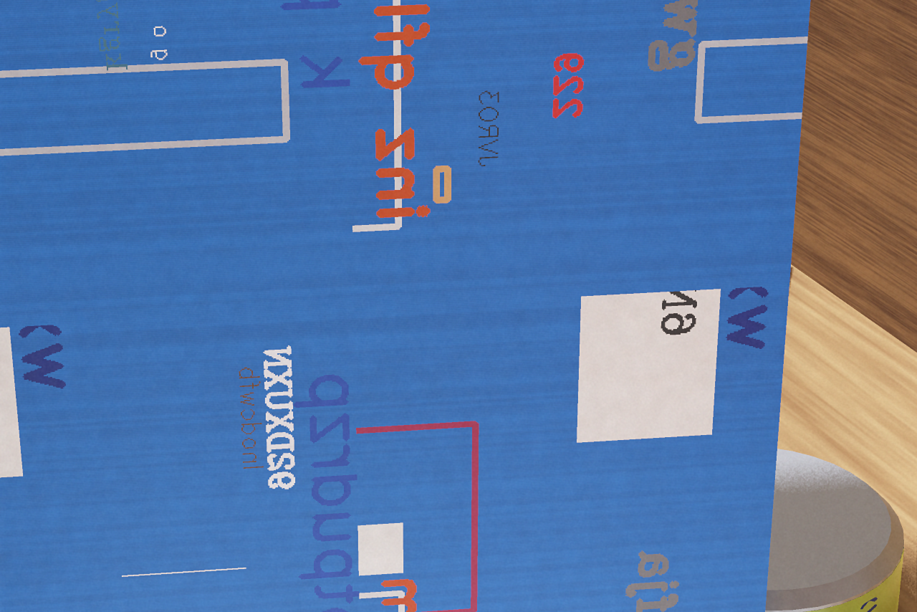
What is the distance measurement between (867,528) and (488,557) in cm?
15.9

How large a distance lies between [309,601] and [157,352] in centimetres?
7.7

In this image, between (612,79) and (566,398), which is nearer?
(612,79)

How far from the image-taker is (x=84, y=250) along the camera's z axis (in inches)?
21.12

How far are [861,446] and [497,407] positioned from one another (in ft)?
0.90

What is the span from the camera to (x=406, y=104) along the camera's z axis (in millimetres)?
530

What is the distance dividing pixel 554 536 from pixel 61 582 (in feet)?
0.38

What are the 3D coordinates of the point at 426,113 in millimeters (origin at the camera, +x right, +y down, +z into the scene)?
(-7, -42, 532)

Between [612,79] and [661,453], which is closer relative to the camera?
[612,79]

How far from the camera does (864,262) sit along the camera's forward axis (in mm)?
2427

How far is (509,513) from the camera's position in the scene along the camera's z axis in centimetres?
58.2

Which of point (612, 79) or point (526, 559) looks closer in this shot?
point (612, 79)

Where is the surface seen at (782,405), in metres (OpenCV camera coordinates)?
(0.110, 0.034, 0.835)

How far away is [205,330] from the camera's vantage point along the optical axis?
0.55 meters

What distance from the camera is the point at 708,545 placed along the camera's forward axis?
593 mm

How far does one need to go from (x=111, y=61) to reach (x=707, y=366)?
155 mm

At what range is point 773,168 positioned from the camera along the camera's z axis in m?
0.55

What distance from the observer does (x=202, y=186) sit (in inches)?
20.98

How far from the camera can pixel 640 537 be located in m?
0.59

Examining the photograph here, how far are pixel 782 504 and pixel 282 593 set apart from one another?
188 millimetres

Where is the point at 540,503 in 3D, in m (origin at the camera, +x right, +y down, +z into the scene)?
(0.019, 0.047, 0.581)
